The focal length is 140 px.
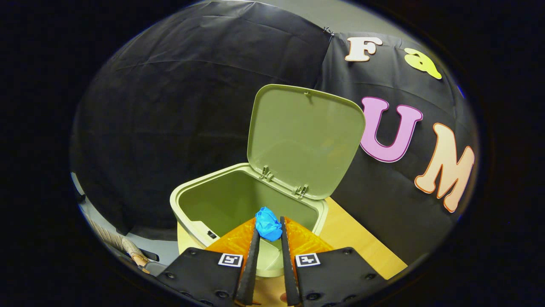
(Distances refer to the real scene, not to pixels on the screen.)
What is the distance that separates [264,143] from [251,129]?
1.61 inches

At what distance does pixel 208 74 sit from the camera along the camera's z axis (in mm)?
569

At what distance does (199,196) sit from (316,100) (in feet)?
0.858

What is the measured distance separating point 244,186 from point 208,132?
558 mm

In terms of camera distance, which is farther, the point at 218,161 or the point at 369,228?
the point at 218,161

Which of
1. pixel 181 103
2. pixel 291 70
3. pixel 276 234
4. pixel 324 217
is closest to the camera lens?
pixel 276 234

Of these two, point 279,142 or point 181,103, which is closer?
point 279,142

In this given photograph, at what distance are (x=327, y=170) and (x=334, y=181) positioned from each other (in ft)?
0.084

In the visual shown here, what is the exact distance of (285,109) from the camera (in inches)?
8.18

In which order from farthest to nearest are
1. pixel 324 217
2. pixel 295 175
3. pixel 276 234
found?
pixel 295 175 > pixel 324 217 > pixel 276 234

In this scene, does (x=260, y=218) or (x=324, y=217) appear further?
(x=324, y=217)

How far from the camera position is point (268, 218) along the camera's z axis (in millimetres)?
126

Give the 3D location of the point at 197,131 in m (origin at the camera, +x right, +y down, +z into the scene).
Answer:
(-0.452, -0.178, 0.685)

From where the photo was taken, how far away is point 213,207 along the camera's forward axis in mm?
240

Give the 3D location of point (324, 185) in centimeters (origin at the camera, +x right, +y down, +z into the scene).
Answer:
(9.0, 5.6, 22.3)

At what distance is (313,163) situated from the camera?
21.9 cm

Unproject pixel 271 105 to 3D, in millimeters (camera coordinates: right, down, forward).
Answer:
(-4, -103, 215)

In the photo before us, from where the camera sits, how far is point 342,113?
169mm

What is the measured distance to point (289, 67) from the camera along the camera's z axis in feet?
2.184

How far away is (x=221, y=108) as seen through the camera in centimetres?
66.5

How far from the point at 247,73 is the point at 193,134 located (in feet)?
1.668

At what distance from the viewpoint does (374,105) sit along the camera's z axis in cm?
48.1

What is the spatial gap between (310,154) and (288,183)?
0.277 ft
